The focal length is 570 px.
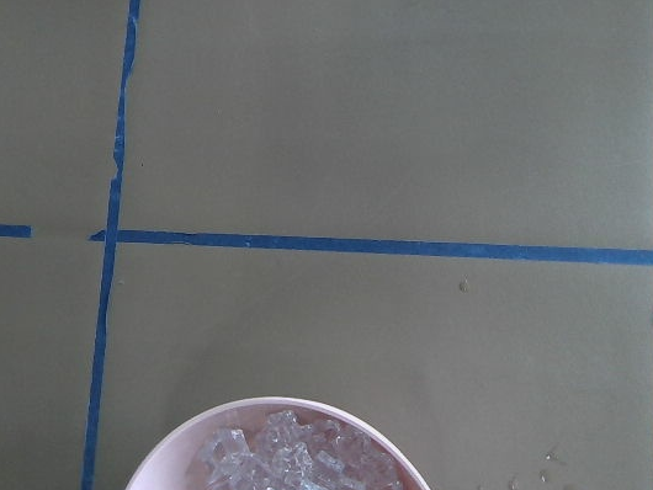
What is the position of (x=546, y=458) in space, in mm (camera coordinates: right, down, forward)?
(147, 143, 391)

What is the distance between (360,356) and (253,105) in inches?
8.21

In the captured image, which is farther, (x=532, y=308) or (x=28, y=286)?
(x=28, y=286)

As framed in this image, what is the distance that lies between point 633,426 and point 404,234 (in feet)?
0.642

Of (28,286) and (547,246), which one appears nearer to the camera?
(547,246)

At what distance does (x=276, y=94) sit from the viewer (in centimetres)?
43.9

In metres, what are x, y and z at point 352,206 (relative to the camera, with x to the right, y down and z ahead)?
(0.020, -0.029, 0.423)

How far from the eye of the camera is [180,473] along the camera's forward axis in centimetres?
37.8

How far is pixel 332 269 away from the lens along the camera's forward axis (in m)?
0.423

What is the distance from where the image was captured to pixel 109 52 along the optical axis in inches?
18.30

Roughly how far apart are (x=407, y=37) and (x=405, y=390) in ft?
0.854

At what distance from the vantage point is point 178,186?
44.7 cm

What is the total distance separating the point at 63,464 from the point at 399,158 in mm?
351

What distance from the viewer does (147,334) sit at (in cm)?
44.2

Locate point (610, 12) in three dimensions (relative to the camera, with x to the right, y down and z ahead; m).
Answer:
(0.202, -0.166, 0.404)

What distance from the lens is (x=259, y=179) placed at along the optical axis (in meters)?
0.437

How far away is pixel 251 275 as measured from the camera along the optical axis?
1.418ft

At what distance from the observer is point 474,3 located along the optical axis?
1.376ft

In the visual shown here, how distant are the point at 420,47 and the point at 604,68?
12.9 cm

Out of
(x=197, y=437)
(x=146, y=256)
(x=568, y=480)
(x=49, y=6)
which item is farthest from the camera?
(x=49, y=6)

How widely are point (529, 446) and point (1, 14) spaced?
548 mm

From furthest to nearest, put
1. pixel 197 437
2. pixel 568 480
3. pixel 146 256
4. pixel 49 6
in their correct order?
1. pixel 49 6
2. pixel 146 256
3. pixel 568 480
4. pixel 197 437

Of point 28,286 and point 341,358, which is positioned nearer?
point 341,358
